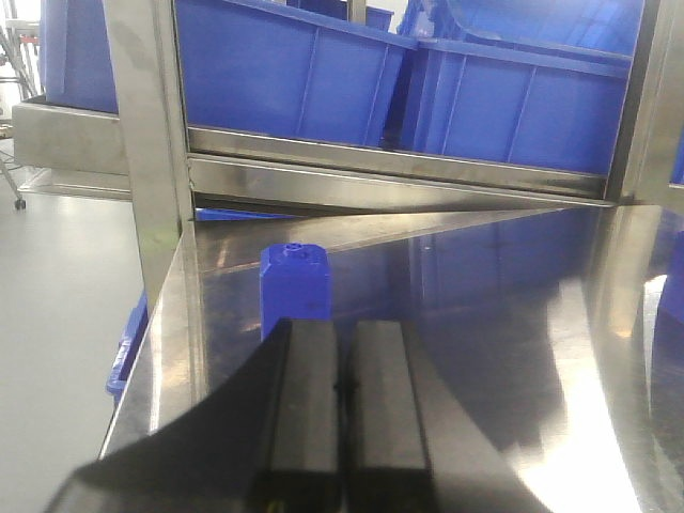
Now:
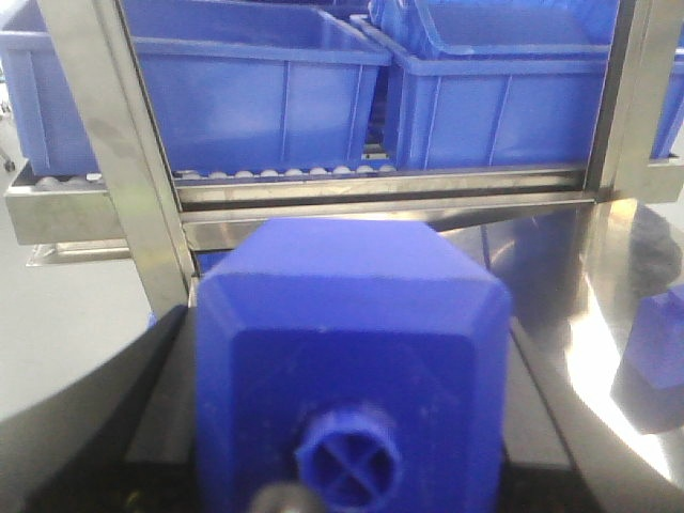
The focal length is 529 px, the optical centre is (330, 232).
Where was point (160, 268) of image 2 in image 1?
[157, 204]
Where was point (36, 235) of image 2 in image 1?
[35, 154]
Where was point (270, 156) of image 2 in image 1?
[286, 128]
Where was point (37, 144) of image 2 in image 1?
[56, 68]
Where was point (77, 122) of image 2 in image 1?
[100, 52]
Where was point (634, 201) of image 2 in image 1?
[658, 207]
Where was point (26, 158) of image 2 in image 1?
[42, 87]
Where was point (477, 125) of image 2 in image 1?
[497, 117]
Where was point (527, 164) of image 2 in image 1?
[546, 167]
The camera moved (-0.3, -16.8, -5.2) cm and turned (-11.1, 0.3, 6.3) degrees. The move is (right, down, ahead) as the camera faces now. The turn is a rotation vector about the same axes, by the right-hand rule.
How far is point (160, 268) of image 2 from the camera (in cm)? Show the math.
In image 1: (157, 204)
Lens distortion: small
With the camera's turn undone = (157, 204) rotated by (11.1, -0.3, -6.3) degrees = (142, 119)
Disparity in y = 119 - 268 = -149 px
Pixels from centre = 119 - 232 = -113 px
Depth = (focal length * move down - pixels from centre * move ahead) / disparity = (529 * (-16.8) - (-113) * (-5.2)) / (-149) = (-8887.2 - 587.6) / (-149) = -9474.8 / (-149) = 63.6 cm
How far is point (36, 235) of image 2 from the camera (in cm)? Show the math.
In image 1: (35, 154)
Lens distortion: small
With the camera's turn undone = (35, 154) rotated by (11.1, -0.3, -6.3) degrees = (6, 80)
Disparity in y = 80 - 235 = -155 px
Pixels from centre = 80 - 232 = -152 px
Depth = (focal length * move down - pixels from centre * move ahead) / disparity = (529 * (-16.8) - (-152) * (-5.2)) / (-155) = (-8887.2 - 790.4) / (-155) = -9677.6 / (-155) = 62.4 cm
